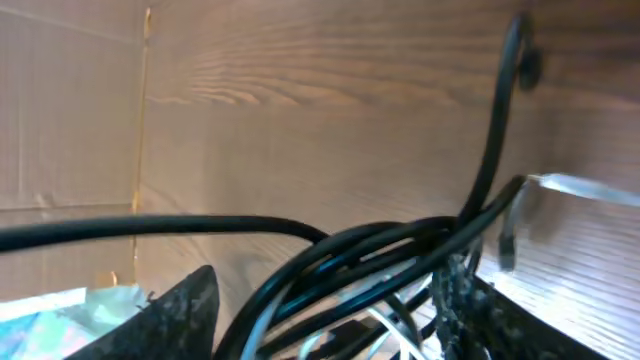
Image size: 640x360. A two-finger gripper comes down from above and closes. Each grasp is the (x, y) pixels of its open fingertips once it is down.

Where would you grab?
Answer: [[492, 193], [546, 188]]

